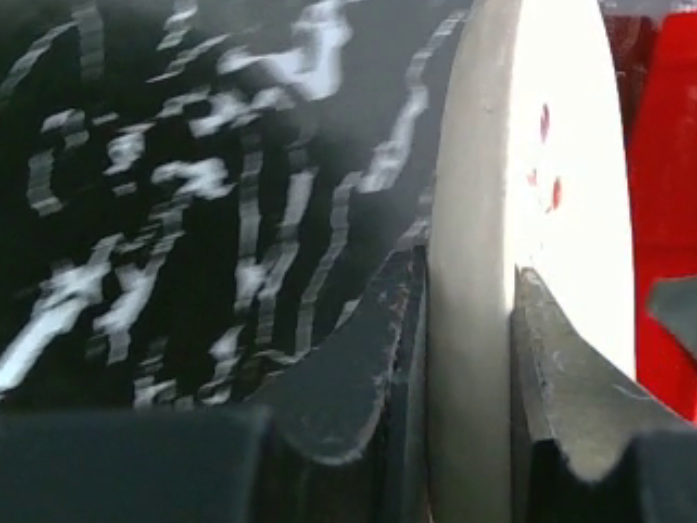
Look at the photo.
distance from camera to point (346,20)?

About 279 mm.

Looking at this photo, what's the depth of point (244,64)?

Looks like 243 mm.

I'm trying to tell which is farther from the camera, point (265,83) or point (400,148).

Point (400,148) sits farther back.

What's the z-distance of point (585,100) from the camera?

It's roughly 243 mm from the lens.

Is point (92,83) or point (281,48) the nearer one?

Closer: point (92,83)

